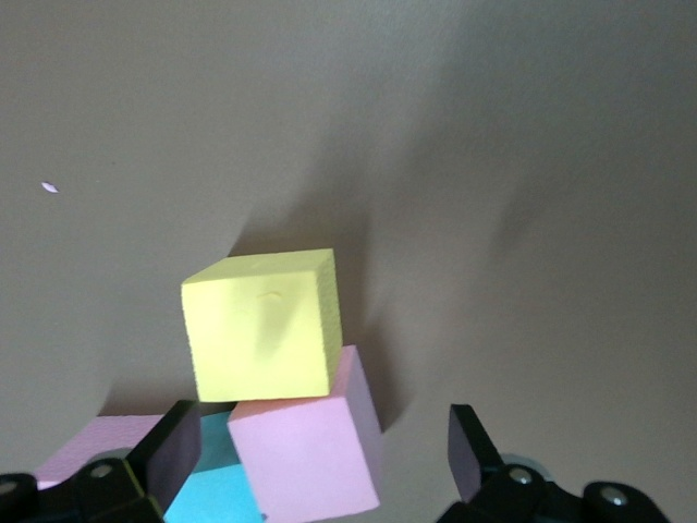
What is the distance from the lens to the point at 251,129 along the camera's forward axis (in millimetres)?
227

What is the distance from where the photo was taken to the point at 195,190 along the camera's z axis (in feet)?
0.774

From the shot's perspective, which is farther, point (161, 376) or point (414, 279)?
point (161, 376)

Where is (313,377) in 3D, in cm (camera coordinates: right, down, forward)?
(-1.8, 5.0, 19.1)

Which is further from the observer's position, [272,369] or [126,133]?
[126,133]

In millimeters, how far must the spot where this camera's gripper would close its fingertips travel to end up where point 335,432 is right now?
35

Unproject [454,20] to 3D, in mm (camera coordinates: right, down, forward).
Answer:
(51, -123, 209)

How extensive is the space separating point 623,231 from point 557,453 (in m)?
0.139

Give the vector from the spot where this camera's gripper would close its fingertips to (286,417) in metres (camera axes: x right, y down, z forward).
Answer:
(-0.020, 0.009, 0.032)

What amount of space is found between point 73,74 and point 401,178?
0.612ft

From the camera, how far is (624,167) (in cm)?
21.9

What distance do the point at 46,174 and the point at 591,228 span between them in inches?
12.08

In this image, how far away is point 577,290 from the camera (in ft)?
0.767

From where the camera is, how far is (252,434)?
0.200 metres

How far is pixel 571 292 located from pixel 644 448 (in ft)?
0.362

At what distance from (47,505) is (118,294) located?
0.568 ft

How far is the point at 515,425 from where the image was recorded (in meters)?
0.254

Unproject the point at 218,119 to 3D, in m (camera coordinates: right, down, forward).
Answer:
(-0.072, -0.079, 0.227)

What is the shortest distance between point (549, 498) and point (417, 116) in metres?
0.180

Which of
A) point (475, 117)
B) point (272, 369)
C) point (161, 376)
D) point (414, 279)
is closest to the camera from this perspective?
point (272, 369)

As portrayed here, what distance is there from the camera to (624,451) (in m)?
0.253

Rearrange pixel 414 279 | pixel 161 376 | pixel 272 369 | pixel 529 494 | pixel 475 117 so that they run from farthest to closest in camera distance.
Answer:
pixel 161 376, pixel 414 279, pixel 475 117, pixel 272 369, pixel 529 494

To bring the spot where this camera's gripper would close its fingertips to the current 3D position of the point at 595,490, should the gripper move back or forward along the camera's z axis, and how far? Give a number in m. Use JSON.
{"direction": "back", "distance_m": 0.066}

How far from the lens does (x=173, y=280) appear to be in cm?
24.9

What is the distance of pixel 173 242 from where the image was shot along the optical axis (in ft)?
0.799

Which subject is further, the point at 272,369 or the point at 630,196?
the point at 630,196

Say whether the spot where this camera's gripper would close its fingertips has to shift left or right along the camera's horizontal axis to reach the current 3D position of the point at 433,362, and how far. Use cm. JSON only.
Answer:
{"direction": "right", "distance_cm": 5.9}
